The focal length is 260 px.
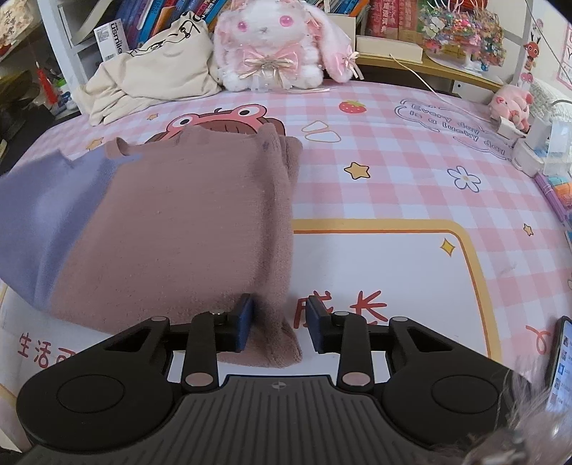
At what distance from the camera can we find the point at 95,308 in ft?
0.475

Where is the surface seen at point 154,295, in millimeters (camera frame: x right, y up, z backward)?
(-73, -34, -146)

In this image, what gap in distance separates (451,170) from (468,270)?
0.124 m

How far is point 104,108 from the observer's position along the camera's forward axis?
0.384m

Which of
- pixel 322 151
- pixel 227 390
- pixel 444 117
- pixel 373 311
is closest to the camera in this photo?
pixel 227 390

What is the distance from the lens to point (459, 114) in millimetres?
312

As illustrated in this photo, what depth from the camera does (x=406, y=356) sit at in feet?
0.204

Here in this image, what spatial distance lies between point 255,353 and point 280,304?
30 mm

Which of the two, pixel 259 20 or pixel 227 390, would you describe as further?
pixel 259 20

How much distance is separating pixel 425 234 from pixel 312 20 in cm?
31.2

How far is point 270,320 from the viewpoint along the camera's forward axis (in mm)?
136

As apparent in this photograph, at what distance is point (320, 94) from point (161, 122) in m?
0.238

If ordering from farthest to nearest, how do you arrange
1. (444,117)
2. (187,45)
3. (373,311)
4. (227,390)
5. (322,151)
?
(187,45)
(444,117)
(322,151)
(373,311)
(227,390)

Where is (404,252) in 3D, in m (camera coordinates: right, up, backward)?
(0.097, -0.011, -0.187)

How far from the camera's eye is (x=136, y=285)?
0.492ft

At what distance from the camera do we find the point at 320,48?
30.4 cm

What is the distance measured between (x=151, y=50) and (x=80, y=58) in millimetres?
214

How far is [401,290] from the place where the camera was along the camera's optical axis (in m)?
0.170

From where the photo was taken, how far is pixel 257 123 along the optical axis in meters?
0.307

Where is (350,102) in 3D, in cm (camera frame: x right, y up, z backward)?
(10.2, 18.9, -32.8)

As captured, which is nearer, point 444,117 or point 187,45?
point 444,117

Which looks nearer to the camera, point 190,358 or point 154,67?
point 190,358

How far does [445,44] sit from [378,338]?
0.539 meters
